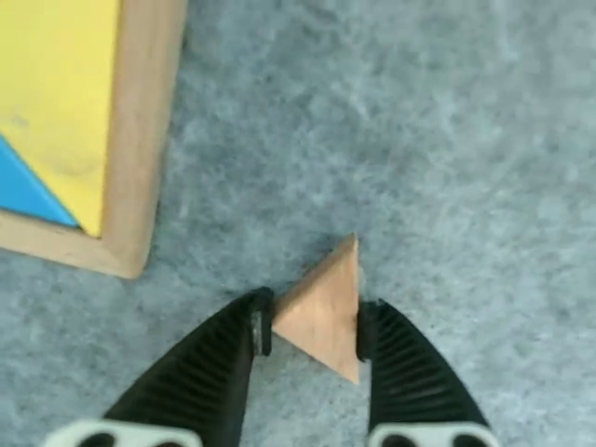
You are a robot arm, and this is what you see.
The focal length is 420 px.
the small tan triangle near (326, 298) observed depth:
10.1 centimetres.
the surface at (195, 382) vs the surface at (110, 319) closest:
The surface at (195, 382).
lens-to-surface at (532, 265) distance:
10.5 centimetres.
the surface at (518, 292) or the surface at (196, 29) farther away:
The surface at (518, 292).
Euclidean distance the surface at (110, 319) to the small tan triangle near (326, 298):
6.3 centimetres.
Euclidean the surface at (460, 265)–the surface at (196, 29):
8.1 centimetres.
